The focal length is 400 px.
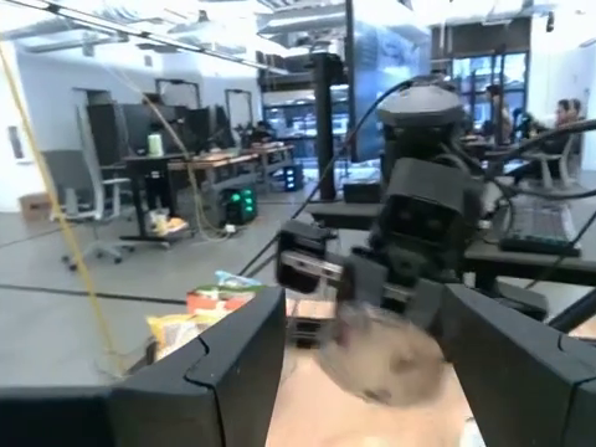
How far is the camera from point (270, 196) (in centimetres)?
592.8

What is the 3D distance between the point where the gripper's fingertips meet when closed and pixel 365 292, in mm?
146

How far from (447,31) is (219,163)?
10.764 ft

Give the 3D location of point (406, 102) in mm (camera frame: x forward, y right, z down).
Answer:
(293, 81, -89)

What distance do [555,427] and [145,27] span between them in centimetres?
620.2

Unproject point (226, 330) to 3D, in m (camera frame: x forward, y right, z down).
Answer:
(0.078, -0.014, 0.021)

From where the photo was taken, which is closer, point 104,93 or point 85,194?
point 85,194

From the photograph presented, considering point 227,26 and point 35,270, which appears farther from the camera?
point 227,26

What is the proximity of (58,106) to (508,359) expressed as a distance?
6.514m

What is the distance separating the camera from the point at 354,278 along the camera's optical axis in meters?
0.254

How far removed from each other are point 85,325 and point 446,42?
4934 millimetres

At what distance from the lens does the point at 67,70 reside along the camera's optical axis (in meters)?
5.459

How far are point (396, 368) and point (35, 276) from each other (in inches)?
166.72

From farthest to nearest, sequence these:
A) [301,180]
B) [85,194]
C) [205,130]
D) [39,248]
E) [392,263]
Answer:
[301,180] > [205,130] > [39,248] > [85,194] > [392,263]

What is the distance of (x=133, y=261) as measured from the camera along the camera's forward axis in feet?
13.170

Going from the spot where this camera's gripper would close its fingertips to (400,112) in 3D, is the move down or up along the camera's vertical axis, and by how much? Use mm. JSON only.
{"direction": "up", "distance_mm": 99}

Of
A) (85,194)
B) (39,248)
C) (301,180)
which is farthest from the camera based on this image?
(301,180)

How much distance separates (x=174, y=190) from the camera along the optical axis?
181.70 inches

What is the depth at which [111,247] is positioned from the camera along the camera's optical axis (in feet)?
13.960

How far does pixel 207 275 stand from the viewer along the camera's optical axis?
352.2 centimetres

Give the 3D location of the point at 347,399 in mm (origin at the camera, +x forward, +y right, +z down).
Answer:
(530, 66, 235)

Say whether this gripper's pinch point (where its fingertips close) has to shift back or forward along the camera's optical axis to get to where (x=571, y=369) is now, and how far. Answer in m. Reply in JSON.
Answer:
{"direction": "back", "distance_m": 0.051}

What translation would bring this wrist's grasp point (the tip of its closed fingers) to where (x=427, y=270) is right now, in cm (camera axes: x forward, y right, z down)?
(15.3, 6.9, 1.1)

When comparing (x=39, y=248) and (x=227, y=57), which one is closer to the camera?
(x=39, y=248)

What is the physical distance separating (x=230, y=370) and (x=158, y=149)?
453.1 centimetres

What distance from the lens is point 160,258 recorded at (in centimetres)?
404.1

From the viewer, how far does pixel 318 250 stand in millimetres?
284
